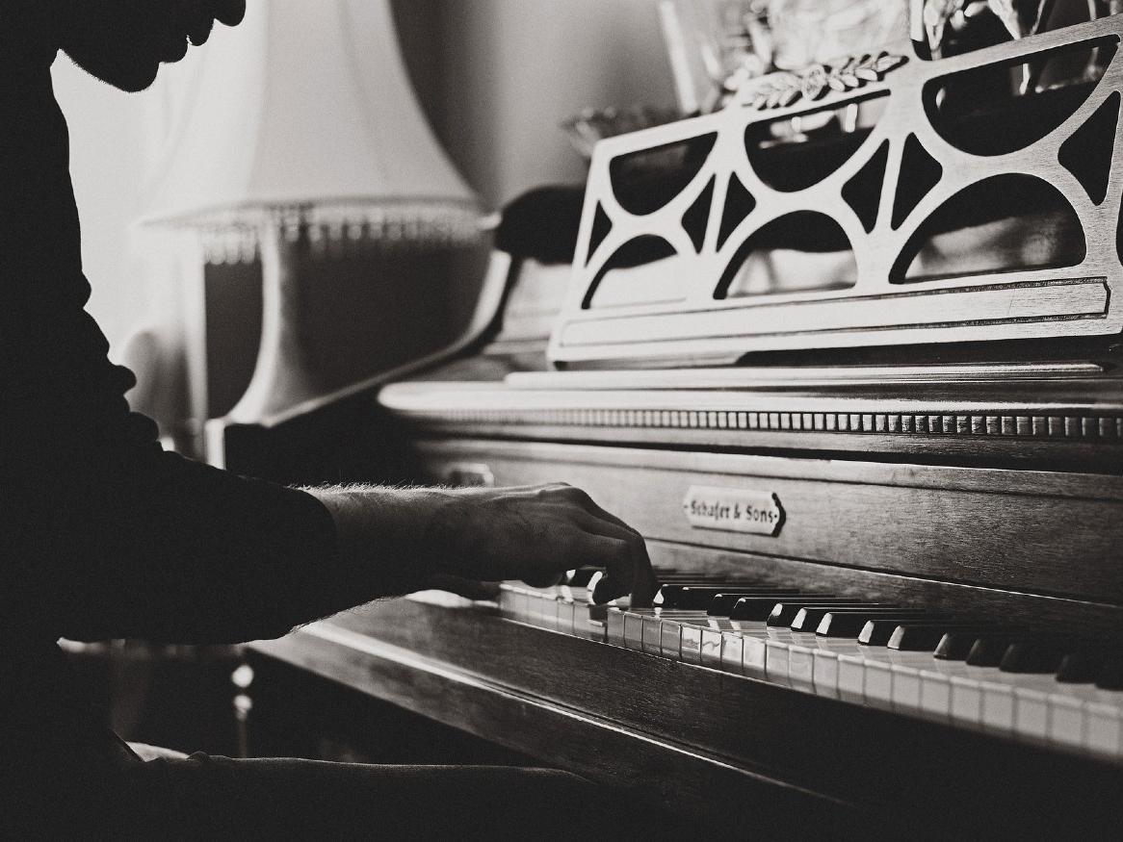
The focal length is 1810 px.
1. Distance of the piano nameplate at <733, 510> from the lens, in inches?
63.6
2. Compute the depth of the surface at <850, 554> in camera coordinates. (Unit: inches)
59.5
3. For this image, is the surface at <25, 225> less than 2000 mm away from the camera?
yes
